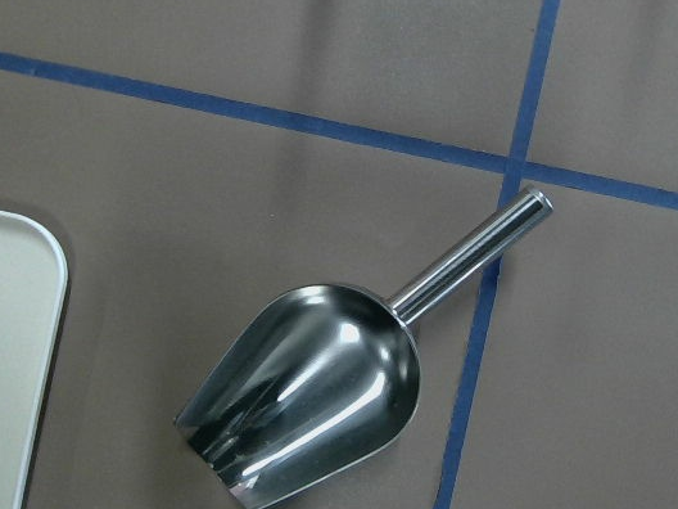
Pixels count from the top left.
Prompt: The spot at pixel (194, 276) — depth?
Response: Roughly 35.3 cm from the viewpoint.

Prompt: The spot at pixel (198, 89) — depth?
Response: Roughly 35.4 cm from the viewpoint.

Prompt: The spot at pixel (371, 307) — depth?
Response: Roughly 30.8 cm from the viewpoint.

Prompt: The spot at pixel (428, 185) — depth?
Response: Roughly 34.8 cm from the viewpoint.

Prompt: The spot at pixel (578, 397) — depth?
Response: Roughly 34.4 cm from the viewpoint.

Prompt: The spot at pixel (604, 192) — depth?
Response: Roughly 34.4 cm from the viewpoint.

